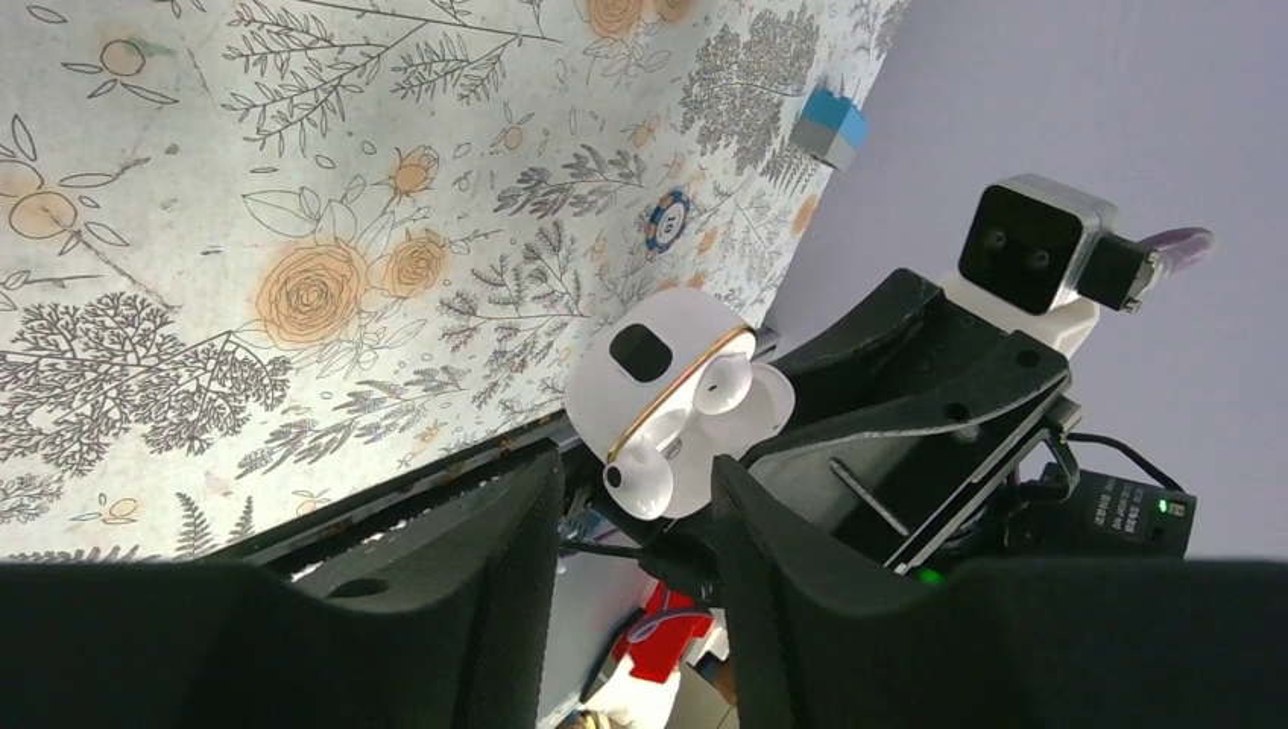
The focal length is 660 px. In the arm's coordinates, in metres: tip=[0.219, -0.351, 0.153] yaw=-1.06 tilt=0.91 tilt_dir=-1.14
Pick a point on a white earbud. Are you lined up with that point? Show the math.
White earbud: pixel (726, 378)
Spot straight below the gripper: (283, 206)
Offset right in the picture ≈ 0.035 m
Offset up in the picture ≈ -0.008 m
Picture right, in the arm's axes = (cos(yaw), sin(yaw)) = (cos(-1.06), sin(-1.06)) = (0.489, -0.872)
Picture up, in the arm's axes = (-sin(yaw), cos(yaw)) = (0.872, 0.489)
Move = offset right × picture right + offset up × picture up = 0.035 × (0.489, -0.872) + (-0.008) × (0.872, 0.489) = (0.010, -0.034) m
New position = tip + move = (0.219, -0.351) + (0.010, -0.034) = (0.229, -0.385) m
Distance to move = √(0.010² + (-0.034)²) = 0.035 m
Lined up (within 0.02 m)? 0.035 ≥ 0.02, so no
